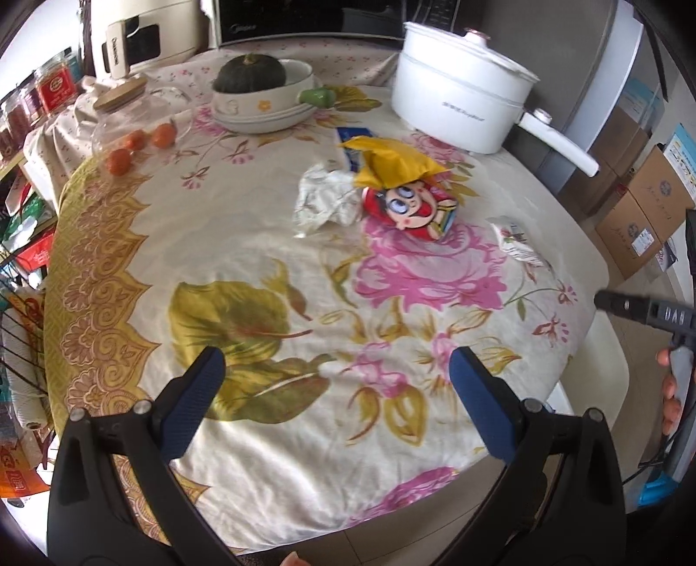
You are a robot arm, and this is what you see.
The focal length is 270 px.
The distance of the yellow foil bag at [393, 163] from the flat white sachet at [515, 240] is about 163mm.
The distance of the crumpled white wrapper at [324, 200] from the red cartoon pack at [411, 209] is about 77mm.
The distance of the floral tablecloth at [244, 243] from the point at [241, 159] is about 137mm.
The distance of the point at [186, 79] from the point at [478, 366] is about 546mm.
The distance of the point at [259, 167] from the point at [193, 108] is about 249mm.
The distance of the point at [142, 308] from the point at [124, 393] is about 79mm.
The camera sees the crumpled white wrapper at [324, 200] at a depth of 229mm.
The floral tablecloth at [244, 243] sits 240mm from the camera.
